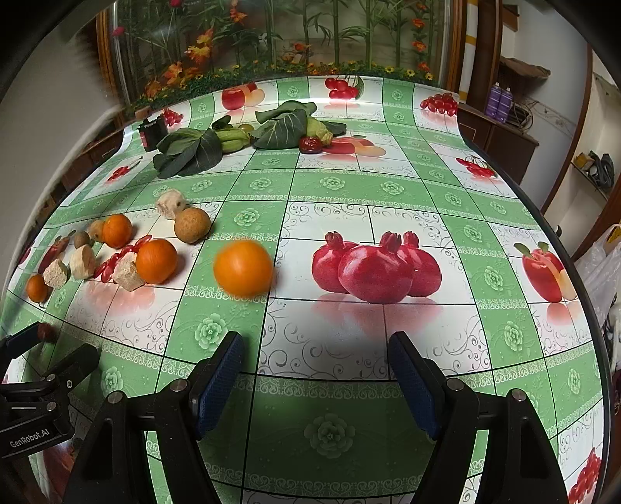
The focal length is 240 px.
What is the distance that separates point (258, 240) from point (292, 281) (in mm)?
45

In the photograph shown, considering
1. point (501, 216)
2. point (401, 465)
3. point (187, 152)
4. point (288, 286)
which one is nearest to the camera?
point (401, 465)

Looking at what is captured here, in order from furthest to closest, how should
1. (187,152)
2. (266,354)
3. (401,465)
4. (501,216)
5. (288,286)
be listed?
(187,152) > (501,216) > (288,286) > (266,354) > (401,465)

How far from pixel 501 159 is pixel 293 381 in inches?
53.45

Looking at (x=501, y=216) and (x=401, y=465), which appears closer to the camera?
(x=401, y=465)

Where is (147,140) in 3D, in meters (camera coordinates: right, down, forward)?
(-0.308, -0.252, 0.314)

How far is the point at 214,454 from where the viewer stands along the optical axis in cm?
8.4

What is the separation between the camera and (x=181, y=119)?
0.380 meters

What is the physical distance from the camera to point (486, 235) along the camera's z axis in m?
0.175

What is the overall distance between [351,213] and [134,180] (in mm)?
313

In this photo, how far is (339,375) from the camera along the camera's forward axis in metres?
0.112

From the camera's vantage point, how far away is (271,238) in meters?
0.170

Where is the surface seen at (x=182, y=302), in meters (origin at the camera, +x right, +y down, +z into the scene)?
(-0.083, 0.017, 0.137)

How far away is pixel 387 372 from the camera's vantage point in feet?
0.365

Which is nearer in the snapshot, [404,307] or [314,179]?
[404,307]

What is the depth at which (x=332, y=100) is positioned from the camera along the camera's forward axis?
1.162 feet

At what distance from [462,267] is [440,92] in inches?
15.33

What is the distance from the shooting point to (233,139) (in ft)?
0.854

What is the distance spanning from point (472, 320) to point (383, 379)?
0.238 feet

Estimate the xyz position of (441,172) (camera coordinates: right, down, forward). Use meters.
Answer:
(0.158, -0.127, 0.244)

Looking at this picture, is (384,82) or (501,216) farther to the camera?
(384,82)

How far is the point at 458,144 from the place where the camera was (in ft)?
1.053

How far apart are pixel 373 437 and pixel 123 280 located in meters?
0.184
